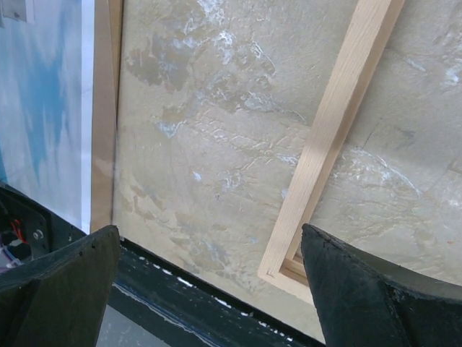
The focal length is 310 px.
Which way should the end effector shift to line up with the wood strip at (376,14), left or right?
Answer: Should be right.
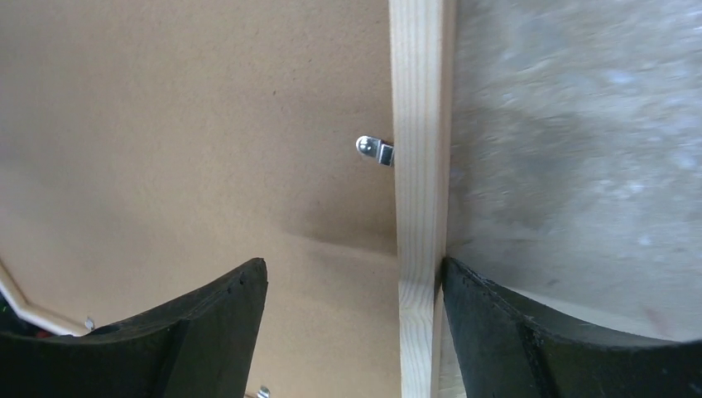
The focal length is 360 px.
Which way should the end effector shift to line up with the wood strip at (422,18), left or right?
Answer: Should be right.
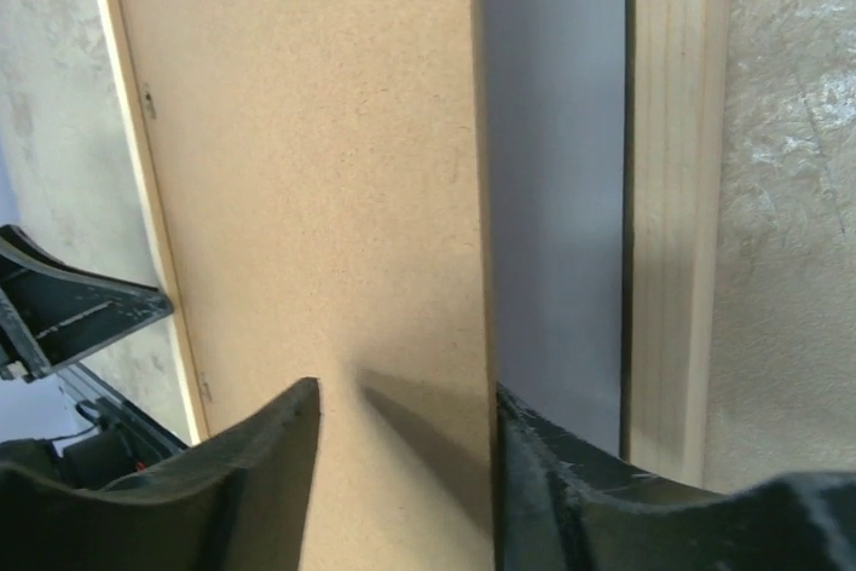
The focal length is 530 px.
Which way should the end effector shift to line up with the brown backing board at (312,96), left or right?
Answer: Should be left.
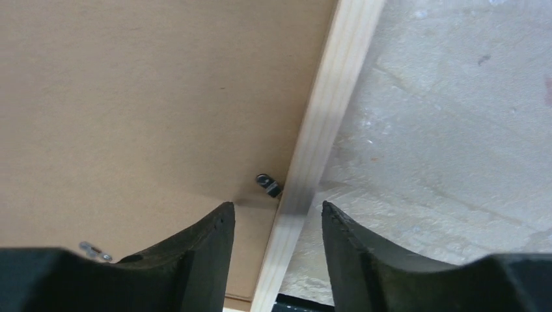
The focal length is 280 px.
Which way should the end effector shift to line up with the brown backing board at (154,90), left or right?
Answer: Should be left.
